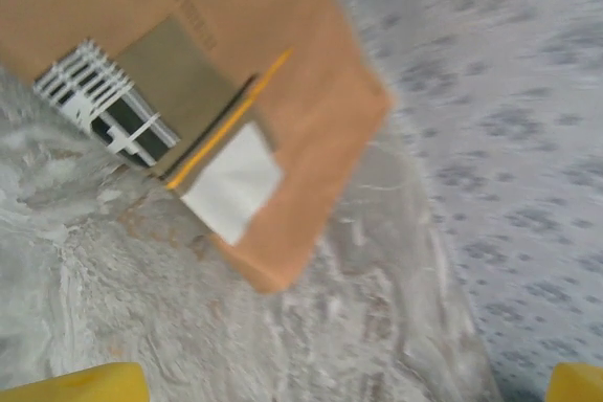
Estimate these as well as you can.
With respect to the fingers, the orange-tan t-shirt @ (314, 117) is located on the left.
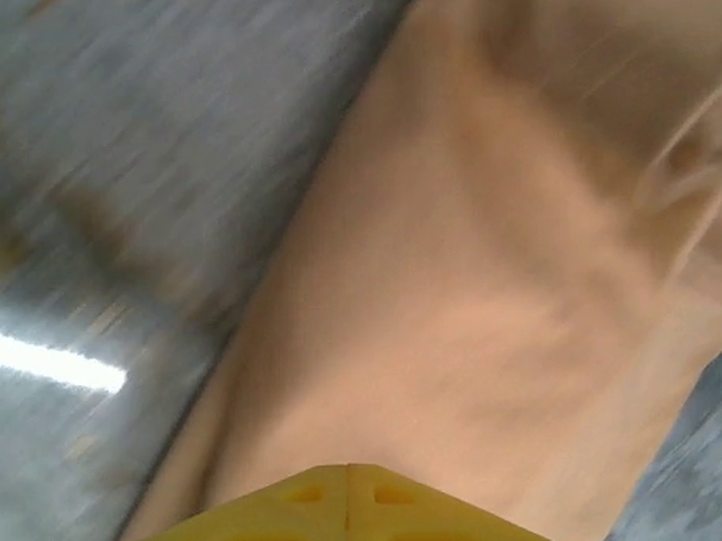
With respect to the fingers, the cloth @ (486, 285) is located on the right.
